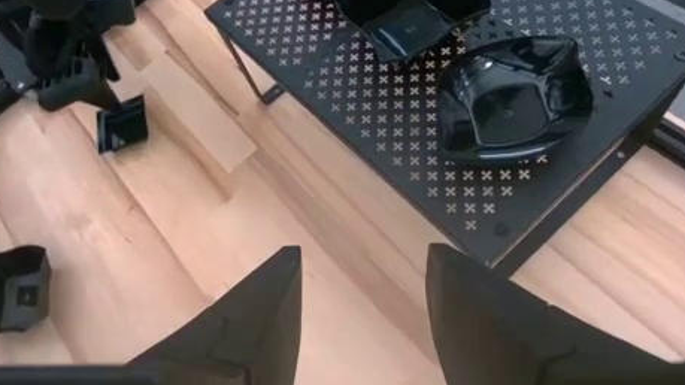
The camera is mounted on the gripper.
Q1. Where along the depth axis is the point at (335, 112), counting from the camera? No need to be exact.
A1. 35 centimetres

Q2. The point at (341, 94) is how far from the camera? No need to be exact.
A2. 36 centimetres

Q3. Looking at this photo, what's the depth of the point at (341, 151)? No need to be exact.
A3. 49 centimetres

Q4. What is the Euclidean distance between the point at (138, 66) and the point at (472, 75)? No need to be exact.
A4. 45 centimetres

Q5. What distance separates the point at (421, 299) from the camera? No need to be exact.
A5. 42 centimetres

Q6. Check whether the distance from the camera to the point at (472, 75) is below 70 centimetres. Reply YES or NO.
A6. YES

